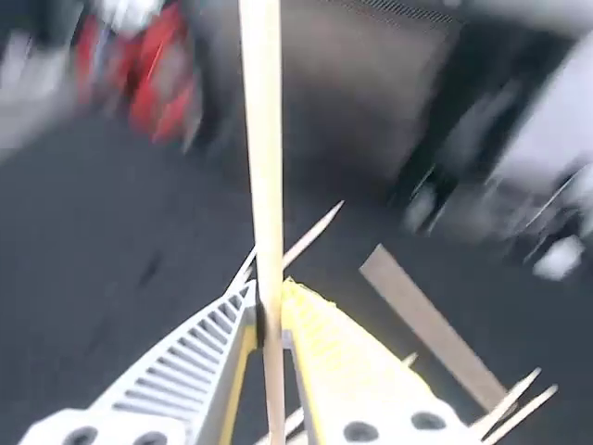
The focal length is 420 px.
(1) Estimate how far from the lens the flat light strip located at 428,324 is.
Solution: roughly 0.429 metres
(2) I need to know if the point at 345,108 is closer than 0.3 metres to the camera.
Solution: no
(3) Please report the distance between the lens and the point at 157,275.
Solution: roughly 0.428 metres
